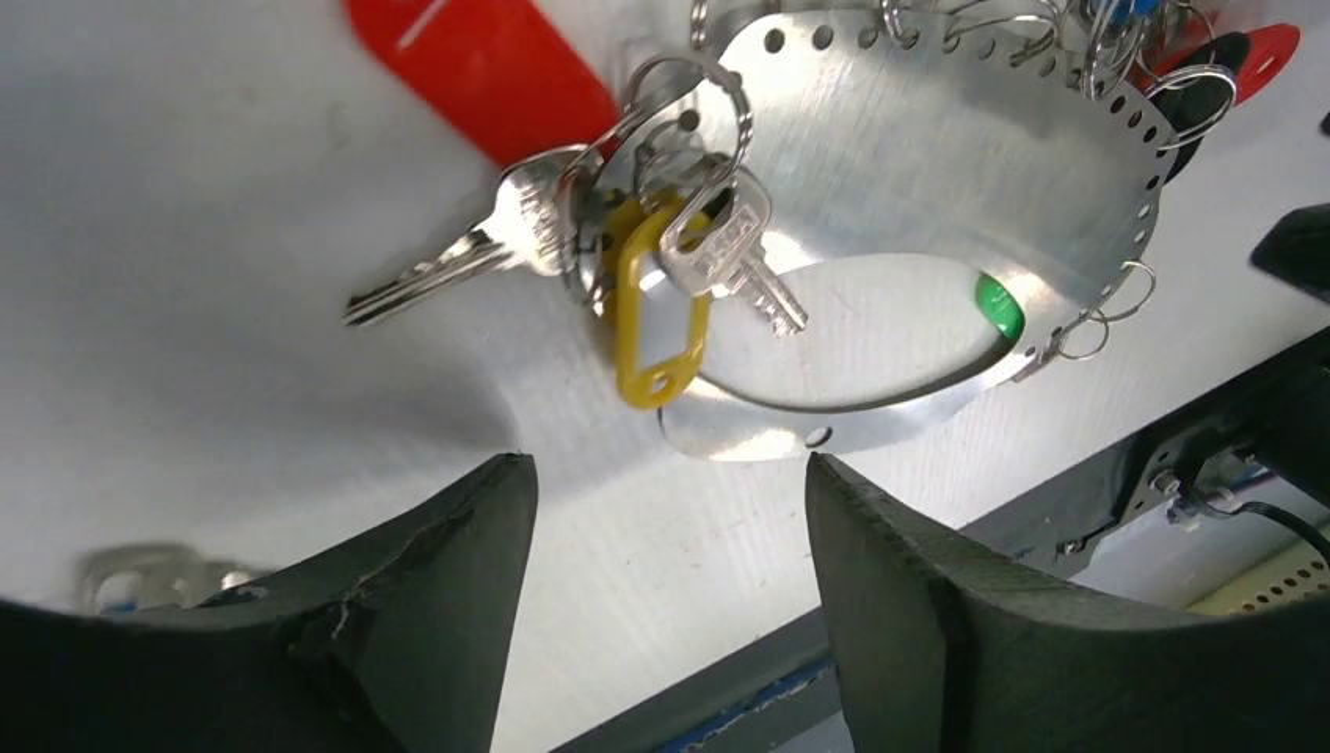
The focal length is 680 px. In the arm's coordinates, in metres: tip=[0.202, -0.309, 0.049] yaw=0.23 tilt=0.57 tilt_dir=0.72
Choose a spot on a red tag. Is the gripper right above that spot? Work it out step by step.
Red tag: at (477, 54)
Spot straight below the gripper: (619, 406)
Offset right in the image ≈ -0.025 m
Offset up in the image ≈ 0.084 m
Image right, in the arm's axes = (cos(yaw), sin(yaw)) = (cos(0.23), sin(0.23)) = (0.974, 0.228)
Image up, in the arm's axes = (-sin(yaw), cos(yaw)) = (-0.228, 0.974)
Move = offset right * image right + offset up * image up = -0.025 * (0.974, 0.228) + 0.084 * (-0.228, 0.974) = (-0.044, 0.076) m
Target = tip + move = (0.202, -0.309) + (-0.044, 0.076) = (0.158, -0.233) m
Length of the move = sqrt((-0.044)^2 + 0.076^2) = 0.088 m
Lined up (within 0.02 m)? 0.088 >= 0.02, so no
